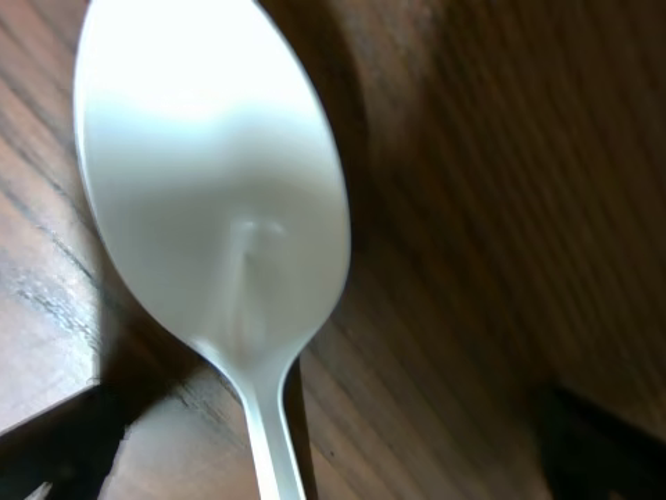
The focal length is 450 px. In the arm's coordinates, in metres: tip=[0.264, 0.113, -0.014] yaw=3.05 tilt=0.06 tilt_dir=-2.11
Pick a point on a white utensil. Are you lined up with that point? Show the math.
White utensil: at (212, 175)
Spot straight below the gripper: (317, 410)
Offset right in the image ≈ -0.016 m
Offset up in the image ≈ 0.052 m
Image right, in the arm's axes = (cos(yaw), sin(yaw)) = (cos(3.05), sin(3.05)) = (-0.996, 0.091)
Image up, in the arm's axes = (-sin(yaw), cos(yaw)) = (-0.091, -0.996)
Move = offset right × image right + offset up × image up = -0.016 × (-0.996, 0.091) + 0.052 × (-0.091, -0.996) = (0.011, -0.053) m
Goal = tip + move = (0.264, 0.113) + (0.011, -0.053) = (0.275, 0.060) m
Distance to move = √(0.011² + (-0.053)²) = 0.054 m
Lined up (within 0.02 m)? 0.054 ≥ 0.02, so no
